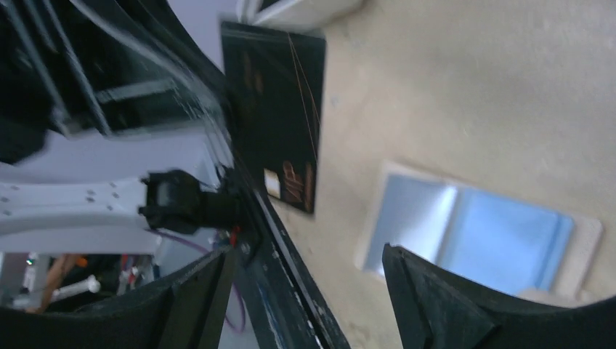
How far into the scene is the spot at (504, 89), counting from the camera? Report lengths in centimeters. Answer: 23.5 centimeters
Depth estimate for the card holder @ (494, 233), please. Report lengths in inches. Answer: 8.6 inches
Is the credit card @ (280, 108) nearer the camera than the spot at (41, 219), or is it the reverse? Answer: The credit card @ (280, 108)
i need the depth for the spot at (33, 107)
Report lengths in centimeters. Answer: 23.7 centimeters
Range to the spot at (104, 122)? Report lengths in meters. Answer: 0.172 meters
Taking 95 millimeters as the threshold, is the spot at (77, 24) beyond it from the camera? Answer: Yes
